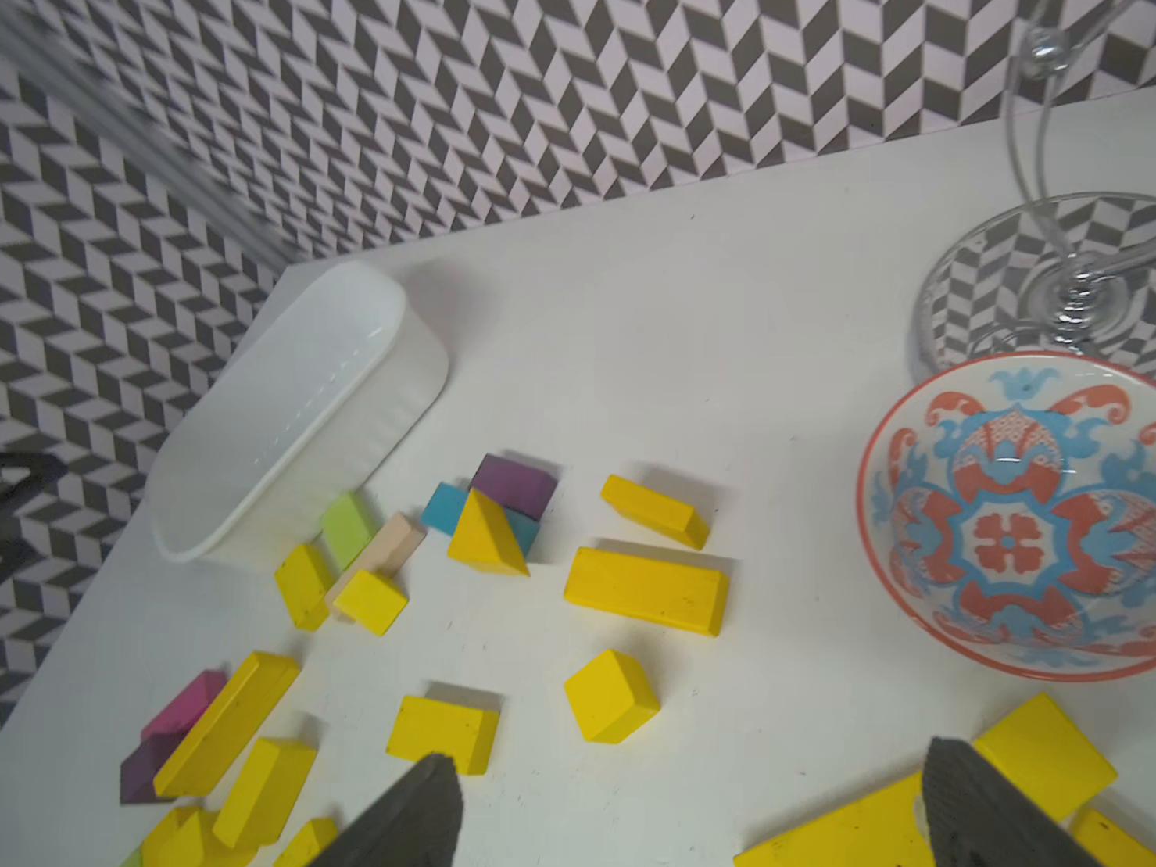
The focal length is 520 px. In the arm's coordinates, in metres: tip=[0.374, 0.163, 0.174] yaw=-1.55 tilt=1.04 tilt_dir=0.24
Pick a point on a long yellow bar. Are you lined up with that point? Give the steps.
Long yellow bar: at (836, 857)
Going straight down, the gripper lands at: (791, 792)
Offset right in the image ≈ 0.016 m
Offset up in the image ≈ -0.020 m
Image right, in the arm's axes = (cos(yaw), sin(yaw)) = (cos(-1.55), sin(-1.55)) = (0.021, -1.000)
Image up, in the arm's axes = (-sin(yaw), cos(yaw)) = (1.000, 0.021)
Move = offset right * image right + offset up * image up = 0.016 * (0.021, -1.000) + (-0.020) * (1.000, 0.021) = (-0.020, -0.016) m
Goal = tip + move = (0.374, 0.163) + (-0.020, -0.016) = (0.354, 0.147) m
Distance to move = sqrt((-0.020)^2 + (-0.016)^2) = 0.026 m
Lined up (within 0.02 m)? 0.026 >= 0.02, so no
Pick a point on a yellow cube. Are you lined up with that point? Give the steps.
Yellow cube: at (610, 696)
Going straight down, the gripper lands at: (791, 792)
Offset right in the image ≈ -0.077 m
Offset up in the image ≈ 0.037 m
Image right, in the arm's axes = (cos(yaw), sin(yaw)) = (cos(-1.55), sin(-1.55)) = (0.021, -1.000)
Image up, in the arm's axes = (-sin(yaw), cos(yaw)) = (1.000, 0.021)
Move = offset right * image right + offset up * image up = -0.077 * (0.021, -1.000) + 0.037 * (1.000, 0.021) = (0.035, 0.078) m
Goal = tip + move = (0.374, 0.163) + (0.035, 0.078) = (0.409, 0.241) m
Distance to move = sqrt(0.035^2 + 0.078^2) = 0.085 m
Lined up (within 0.02 m)? 0.085 >= 0.02, so no
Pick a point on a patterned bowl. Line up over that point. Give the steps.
Patterned bowl: at (1055, 518)
Going straight down, the gripper lands at: (791, 792)
Offset right in the image ≈ 0.126 m
Offset up in the image ≈ 0.096 m
Image right, in the arm's axes = (cos(yaw), sin(yaw)) = (cos(-1.55), sin(-1.55)) = (0.021, -1.000)
Image up, in the arm's axes = (-sin(yaw), cos(yaw)) = (1.000, 0.021)
Move = offset right * image right + offset up * image up = 0.126 * (0.021, -1.000) + 0.096 * (1.000, 0.021) = (0.099, -0.124) m
Goal = tip + move = (0.374, 0.163) + (0.099, -0.124) = (0.473, 0.039) m
Distance to move = sqrt(0.099^2 + (-0.124)^2) = 0.159 m
Lined up before moving (within 0.02 m)? 0.159 >= 0.02, so no
